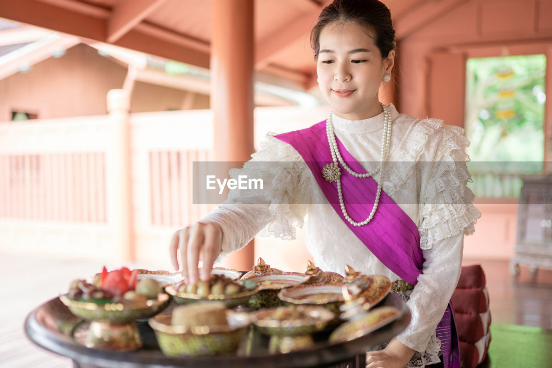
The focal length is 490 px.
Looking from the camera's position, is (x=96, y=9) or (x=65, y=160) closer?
(x=96, y=9)

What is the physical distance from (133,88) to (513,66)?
5570 mm

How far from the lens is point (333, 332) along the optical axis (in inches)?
27.9

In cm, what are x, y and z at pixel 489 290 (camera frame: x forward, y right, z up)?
(394, 171, -85)

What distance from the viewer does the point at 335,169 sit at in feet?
4.26

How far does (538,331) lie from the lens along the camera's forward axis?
1.94m

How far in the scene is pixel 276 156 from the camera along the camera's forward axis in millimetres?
1292

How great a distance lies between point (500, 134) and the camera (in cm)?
589

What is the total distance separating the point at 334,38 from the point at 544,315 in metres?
2.94

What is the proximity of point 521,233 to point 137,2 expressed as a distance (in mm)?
3669

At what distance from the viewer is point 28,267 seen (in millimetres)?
4811

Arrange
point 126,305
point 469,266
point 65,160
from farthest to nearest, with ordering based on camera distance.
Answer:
point 65,160
point 469,266
point 126,305

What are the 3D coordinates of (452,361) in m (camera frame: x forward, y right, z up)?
(1.32, 0.47, -0.47)

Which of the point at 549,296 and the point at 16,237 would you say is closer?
the point at 549,296

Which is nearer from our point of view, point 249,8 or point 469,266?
point 469,266

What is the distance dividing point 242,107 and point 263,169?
183cm

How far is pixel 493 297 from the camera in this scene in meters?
3.73

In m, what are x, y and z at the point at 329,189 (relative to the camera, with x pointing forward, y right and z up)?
(1.31, 0.14, -0.01)

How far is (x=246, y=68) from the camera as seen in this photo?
9.83ft

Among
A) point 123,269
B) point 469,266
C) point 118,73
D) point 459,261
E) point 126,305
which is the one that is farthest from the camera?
point 118,73

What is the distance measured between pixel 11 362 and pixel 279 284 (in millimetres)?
2286

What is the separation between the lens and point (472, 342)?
1.59m

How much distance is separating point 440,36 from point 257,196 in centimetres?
524
